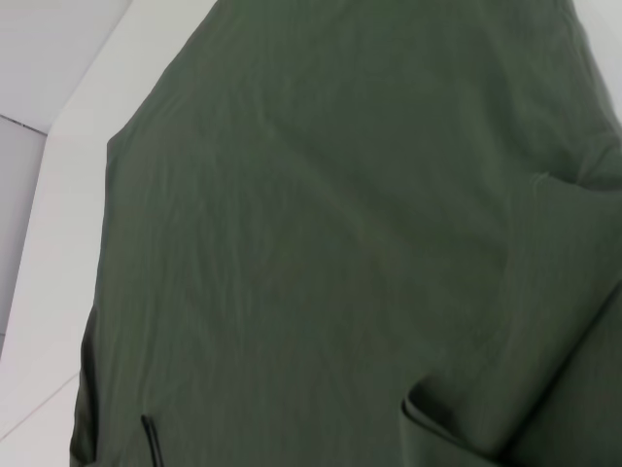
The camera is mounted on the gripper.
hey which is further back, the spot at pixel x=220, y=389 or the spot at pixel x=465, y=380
The spot at pixel x=220, y=389.

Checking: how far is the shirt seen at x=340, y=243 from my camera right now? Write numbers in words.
Thirty-three centimetres.

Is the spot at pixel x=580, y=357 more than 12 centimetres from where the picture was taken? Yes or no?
Yes.

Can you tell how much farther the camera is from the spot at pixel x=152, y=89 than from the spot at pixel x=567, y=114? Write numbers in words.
Forty-seven centimetres.

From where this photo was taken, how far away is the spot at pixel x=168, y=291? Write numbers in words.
Forty-nine centimetres.

